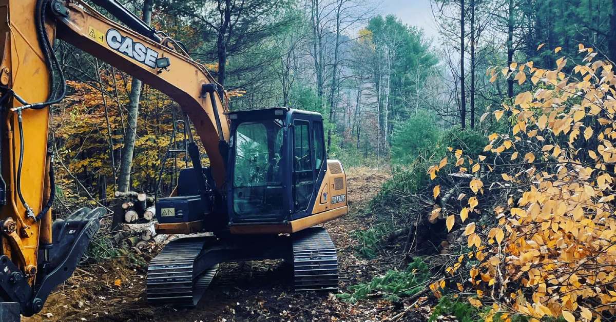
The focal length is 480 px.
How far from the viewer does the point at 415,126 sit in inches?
495

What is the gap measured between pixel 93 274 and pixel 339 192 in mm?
3820

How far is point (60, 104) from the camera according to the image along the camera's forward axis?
9812 mm

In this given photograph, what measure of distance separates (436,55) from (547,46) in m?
19.2

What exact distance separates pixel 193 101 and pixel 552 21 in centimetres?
787

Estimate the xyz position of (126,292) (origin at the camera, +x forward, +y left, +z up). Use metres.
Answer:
(6.56, 2.50, -1.80)

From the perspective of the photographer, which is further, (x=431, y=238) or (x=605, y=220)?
(x=431, y=238)

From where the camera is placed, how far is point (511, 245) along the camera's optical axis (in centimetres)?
388

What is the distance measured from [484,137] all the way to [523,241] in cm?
472

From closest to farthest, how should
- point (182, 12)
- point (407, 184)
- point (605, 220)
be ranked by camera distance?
point (605, 220) → point (407, 184) → point (182, 12)

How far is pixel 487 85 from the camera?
14.3 metres

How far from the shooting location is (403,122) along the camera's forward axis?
1437 cm

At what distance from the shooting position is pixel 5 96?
11.9 feet

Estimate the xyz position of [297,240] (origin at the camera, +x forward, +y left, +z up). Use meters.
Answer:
(6.69, 0.15, -1.12)

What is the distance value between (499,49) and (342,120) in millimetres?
25746

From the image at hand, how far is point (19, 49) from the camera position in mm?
3736

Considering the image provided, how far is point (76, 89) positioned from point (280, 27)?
5.59 metres

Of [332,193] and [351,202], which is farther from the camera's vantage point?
[351,202]

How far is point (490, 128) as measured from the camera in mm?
8508

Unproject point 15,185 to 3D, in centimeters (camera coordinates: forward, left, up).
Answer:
(366, 224, -19)

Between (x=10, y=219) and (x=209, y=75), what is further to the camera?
(x=209, y=75)

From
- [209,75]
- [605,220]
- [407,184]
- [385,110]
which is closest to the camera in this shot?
[605,220]

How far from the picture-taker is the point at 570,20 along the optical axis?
926 centimetres
